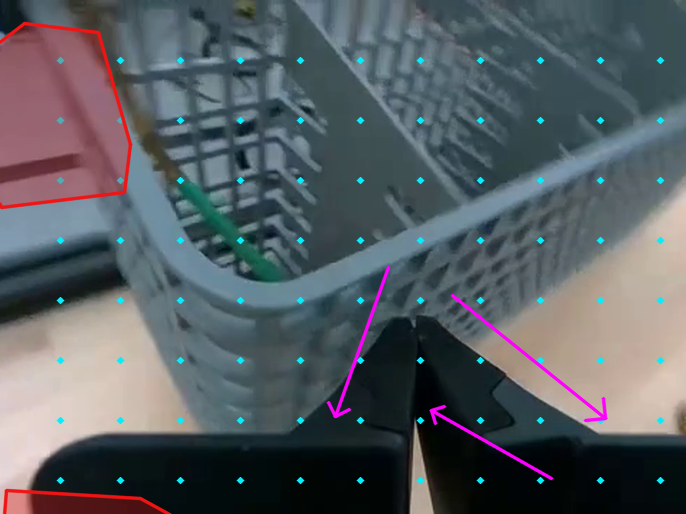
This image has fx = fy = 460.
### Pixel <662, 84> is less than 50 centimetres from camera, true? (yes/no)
yes

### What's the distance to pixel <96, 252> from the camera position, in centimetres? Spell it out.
twenty-one centimetres

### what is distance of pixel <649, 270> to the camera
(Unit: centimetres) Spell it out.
twenty-seven centimetres

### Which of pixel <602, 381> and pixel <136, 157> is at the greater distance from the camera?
pixel <602, 381>

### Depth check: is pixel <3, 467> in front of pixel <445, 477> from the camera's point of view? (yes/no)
no

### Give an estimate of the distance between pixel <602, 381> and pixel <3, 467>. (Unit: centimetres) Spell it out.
twenty-five centimetres

